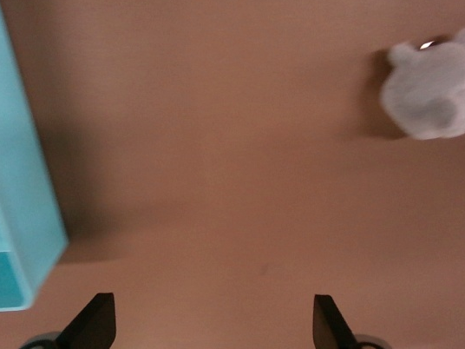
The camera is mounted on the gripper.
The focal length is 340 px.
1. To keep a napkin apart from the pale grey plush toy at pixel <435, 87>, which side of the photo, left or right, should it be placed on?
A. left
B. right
A
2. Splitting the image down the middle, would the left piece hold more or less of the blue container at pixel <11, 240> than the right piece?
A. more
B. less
A
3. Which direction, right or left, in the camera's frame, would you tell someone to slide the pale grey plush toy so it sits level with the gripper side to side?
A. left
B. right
A
